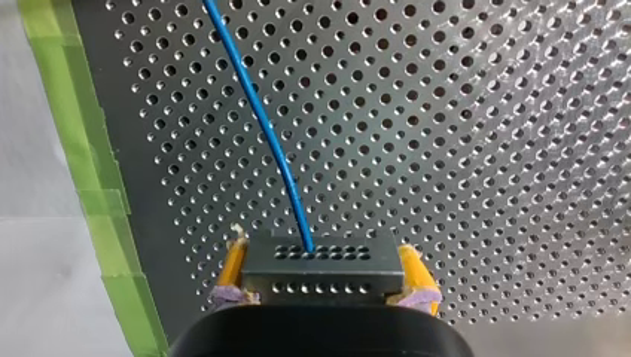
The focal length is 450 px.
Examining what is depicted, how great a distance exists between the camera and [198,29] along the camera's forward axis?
32.7 cm

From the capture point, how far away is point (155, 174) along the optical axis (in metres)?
0.381

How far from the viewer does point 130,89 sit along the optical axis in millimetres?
349

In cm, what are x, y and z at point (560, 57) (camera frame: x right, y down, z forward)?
(17.6, -9.7, 32.6)

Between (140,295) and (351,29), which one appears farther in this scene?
(140,295)

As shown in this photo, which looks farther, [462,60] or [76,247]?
[76,247]

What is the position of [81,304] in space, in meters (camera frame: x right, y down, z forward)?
(-0.237, 0.114, 0.452)

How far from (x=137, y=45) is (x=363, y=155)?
19.3 cm

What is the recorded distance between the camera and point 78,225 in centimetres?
40.9

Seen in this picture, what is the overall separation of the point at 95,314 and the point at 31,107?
0.705 feet

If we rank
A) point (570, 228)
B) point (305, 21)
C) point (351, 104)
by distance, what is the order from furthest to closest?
point (570, 228) → point (351, 104) → point (305, 21)

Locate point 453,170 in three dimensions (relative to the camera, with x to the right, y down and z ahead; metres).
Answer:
(0.112, -0.017, 0.369)

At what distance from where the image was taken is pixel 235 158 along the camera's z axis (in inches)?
14.62

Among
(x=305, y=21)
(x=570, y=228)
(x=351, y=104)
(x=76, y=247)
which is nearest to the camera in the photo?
(x=305, y=21)

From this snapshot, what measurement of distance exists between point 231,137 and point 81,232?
17.5 cm

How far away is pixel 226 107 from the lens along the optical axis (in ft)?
1.156

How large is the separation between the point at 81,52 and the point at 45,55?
2.9 centimetres

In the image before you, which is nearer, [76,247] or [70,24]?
[70,24]

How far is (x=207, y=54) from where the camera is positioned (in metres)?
0.337

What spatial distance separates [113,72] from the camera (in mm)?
344

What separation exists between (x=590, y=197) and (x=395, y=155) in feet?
0.551

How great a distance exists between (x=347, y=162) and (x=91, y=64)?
0.211 metres

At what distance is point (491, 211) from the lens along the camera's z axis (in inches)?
15.15
